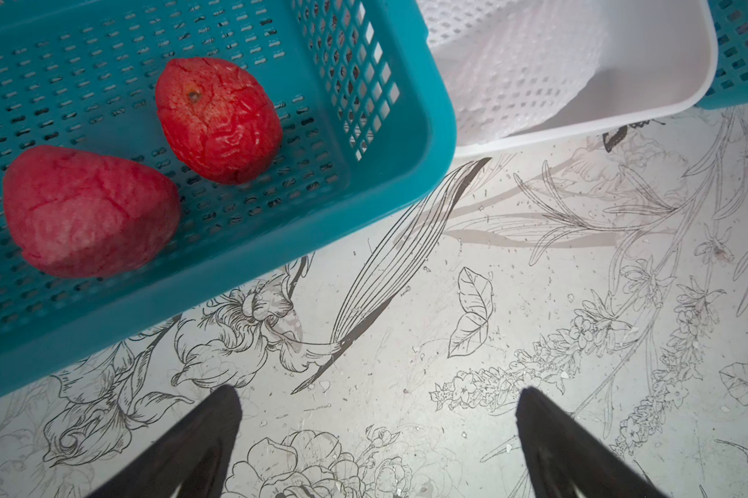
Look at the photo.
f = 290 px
Prompt: Along the direction of approach, how far does the smooth white rectangular tub at (655, 73) lie ahead of the tips?
(A) 4.5 centimetres
(B) 19.5 centimetres
(C) 2.2 centimetres
(D) 9.4 centimetres
Response: B

Prompt: Give the horizontal offset in the image from the fingertips to the smooth white rectangular tub at (655, 73).
(A) left: 21.5 centimetres
(B) right: 21.5 centimetres
Response: B

Prompt: camera image wise should i go up or down to be aiming at the smooth white rectangular tub at (655, 73)
(A) up
(B) down
Response: A

